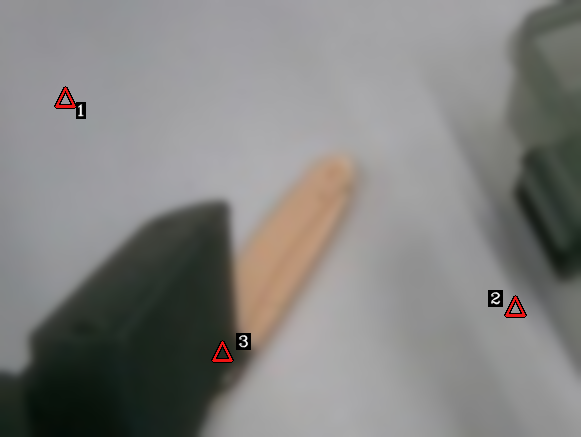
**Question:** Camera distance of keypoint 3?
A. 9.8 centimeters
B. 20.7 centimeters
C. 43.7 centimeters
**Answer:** A

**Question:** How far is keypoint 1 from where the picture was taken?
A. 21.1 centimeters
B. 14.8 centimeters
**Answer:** A

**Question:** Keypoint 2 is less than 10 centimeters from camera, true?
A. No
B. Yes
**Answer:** A

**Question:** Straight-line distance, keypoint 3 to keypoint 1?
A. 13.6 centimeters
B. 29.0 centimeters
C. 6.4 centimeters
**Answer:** A

